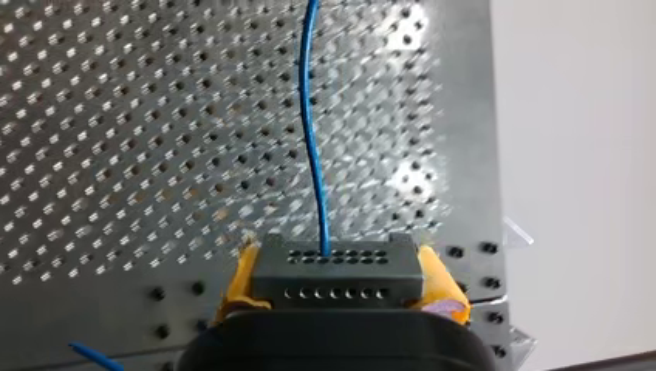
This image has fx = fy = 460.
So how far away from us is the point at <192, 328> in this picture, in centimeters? 36.7
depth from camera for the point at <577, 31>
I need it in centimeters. 40.0
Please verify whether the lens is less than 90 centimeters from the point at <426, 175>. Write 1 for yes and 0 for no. 1
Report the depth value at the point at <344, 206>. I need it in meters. 0.375
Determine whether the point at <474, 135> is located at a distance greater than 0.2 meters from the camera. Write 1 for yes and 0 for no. 1
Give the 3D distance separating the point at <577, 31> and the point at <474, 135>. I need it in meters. 0.131
